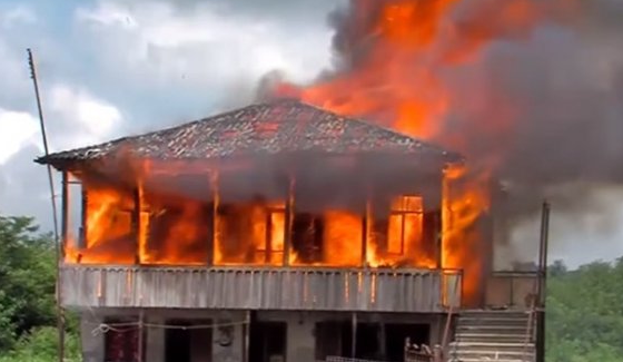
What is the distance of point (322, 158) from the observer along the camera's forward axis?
121 ft

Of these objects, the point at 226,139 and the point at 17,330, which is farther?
the point at 17,330

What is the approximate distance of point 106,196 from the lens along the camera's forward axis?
3935 centimetres

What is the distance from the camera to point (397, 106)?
40135mm

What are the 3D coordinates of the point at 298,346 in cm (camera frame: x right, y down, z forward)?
(-34, 445, 3870)

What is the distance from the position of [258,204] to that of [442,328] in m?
5.87

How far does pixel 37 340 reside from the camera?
61411mm

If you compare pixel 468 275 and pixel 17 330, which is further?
pixel 17 330

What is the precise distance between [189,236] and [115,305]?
9.03ft

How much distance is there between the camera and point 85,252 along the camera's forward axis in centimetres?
3921

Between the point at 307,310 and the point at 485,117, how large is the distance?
685 cm

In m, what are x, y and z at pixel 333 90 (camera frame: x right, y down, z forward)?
(0.63, -2.60, 41.70)

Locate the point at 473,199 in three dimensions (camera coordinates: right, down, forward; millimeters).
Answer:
(4443, 519, 39588)

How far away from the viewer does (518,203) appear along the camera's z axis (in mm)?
42461

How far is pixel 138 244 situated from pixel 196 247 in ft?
5.25

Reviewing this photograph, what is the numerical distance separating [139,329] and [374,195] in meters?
7.18

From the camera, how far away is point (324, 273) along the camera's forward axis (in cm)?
3739

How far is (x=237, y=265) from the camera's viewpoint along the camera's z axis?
38.1 metres

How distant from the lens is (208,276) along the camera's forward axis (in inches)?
1493

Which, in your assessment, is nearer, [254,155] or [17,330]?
[254,155]

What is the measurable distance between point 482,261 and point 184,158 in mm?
9645
